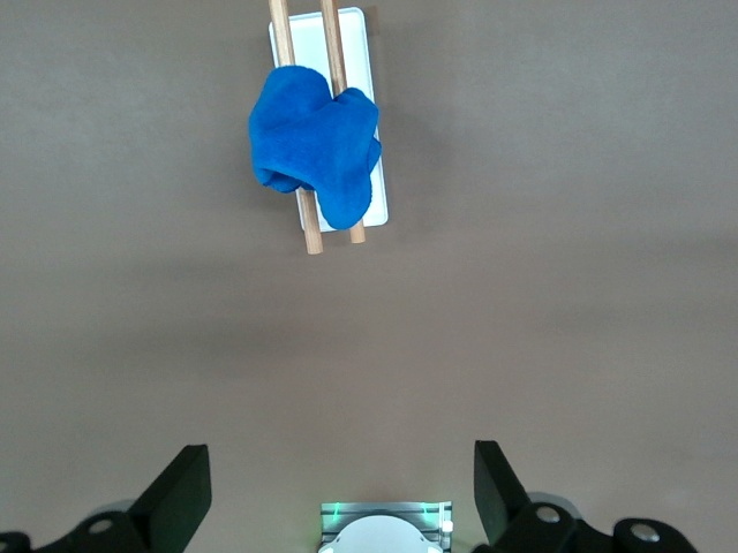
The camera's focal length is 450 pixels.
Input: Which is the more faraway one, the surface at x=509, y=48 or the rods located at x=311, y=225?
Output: The farther one is the surface at x=509, y=48.
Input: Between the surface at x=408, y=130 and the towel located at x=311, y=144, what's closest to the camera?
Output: The nearer one is the towel located at x=311, y=144.
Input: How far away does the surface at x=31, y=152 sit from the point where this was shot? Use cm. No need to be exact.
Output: 53 cm or so.
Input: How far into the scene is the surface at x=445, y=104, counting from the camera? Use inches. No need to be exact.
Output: Maybe 20 in.
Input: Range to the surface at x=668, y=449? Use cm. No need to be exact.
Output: 63 cm from the camera.
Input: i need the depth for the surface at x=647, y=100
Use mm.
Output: The surface at x=647, y=100 sits about 506 mm away.
